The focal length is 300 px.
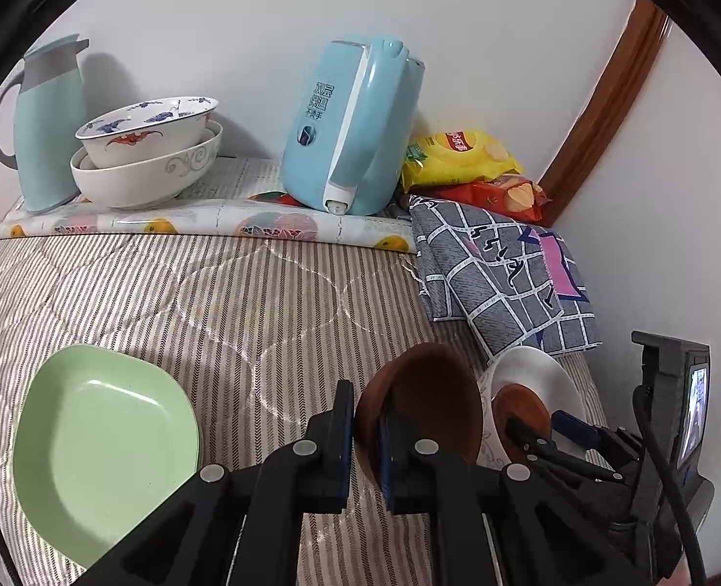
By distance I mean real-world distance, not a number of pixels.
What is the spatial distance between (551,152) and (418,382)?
58.3 centimetres

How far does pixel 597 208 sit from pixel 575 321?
10.93 inches

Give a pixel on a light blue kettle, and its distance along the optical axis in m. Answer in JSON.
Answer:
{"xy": [352, 127], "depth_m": 0.213}

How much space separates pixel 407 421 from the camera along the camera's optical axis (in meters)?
0.09

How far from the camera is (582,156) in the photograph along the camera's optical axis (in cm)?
41.5

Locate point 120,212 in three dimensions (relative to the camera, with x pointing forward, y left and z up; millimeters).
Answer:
(231, 253, 91)

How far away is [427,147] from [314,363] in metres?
0.33

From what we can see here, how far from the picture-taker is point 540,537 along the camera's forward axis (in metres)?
0.04

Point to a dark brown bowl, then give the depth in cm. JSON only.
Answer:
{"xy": [430, 399], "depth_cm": 12.6}

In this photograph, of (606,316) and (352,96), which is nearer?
(352,96)

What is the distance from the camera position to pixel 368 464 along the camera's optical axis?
0.10 m

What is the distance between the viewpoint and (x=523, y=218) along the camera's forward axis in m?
0.33

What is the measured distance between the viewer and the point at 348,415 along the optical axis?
89 mm

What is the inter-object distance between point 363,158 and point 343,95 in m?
0.08

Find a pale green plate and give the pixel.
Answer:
(100, 442)

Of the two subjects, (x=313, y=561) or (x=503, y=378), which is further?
(x=503, y=378)

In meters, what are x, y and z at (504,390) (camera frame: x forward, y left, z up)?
(0.211, -0.116, -0.077)

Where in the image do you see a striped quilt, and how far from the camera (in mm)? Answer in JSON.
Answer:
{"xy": [221, 306], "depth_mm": 231}

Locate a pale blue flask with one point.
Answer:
[46,122]

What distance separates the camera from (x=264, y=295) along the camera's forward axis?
0.821 feet

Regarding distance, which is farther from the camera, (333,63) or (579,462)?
(333,63)

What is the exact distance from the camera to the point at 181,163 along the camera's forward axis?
9.14 inches
